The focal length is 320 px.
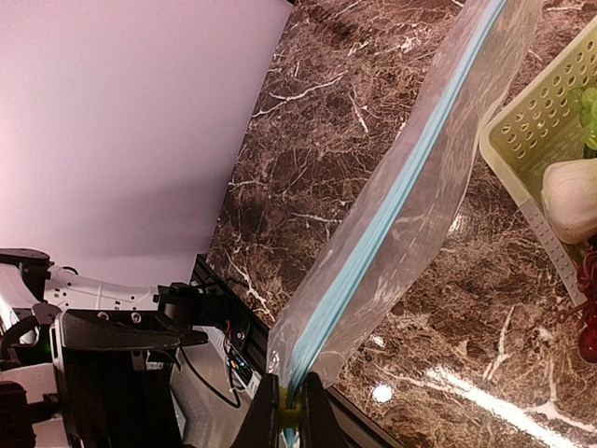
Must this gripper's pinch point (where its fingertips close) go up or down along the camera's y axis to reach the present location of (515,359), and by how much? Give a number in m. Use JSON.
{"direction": "down", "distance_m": 0.064}

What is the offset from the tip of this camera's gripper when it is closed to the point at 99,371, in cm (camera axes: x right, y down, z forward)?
(-10.2, 2.6, 4.3)

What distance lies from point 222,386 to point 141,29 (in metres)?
0.76

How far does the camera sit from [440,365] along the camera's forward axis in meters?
0.27

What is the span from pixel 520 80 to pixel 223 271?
59.7cm

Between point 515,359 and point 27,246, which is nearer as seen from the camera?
point 515,359

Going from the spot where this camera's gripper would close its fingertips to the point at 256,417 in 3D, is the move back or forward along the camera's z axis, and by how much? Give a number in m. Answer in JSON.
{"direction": "back", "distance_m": 0.026}

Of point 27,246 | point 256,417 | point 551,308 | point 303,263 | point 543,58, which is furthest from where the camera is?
point 27,246

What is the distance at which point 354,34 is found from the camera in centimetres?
46.6

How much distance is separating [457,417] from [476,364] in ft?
0.18

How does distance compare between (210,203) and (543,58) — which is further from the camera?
(210,203)

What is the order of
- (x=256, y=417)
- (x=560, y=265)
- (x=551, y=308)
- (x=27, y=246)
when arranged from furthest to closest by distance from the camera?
(x=27, y=246), (x=551, y=308), (x=560, y=265), (x=256, y=417)

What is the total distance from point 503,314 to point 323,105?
401mm

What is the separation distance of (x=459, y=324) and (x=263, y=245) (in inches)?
13.99

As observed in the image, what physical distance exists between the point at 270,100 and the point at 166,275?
18.54 inches

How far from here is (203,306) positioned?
1.788 ft

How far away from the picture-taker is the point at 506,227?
0.802 ft

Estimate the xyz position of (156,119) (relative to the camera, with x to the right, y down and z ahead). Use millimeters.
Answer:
(-290, -227, 628)

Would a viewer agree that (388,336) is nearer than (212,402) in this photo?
Yes

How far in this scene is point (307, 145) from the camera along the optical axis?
50.5 cm

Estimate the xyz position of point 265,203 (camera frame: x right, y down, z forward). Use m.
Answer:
(-0.044, -0.037, 0.570)

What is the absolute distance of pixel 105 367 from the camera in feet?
0.46

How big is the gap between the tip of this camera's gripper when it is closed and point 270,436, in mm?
33

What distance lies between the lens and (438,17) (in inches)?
13.13

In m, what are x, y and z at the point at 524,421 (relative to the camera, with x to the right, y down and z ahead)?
(0.200, 0.167, 0.184)

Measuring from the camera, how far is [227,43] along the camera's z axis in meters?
0.67

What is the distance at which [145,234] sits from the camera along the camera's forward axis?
0.68 m
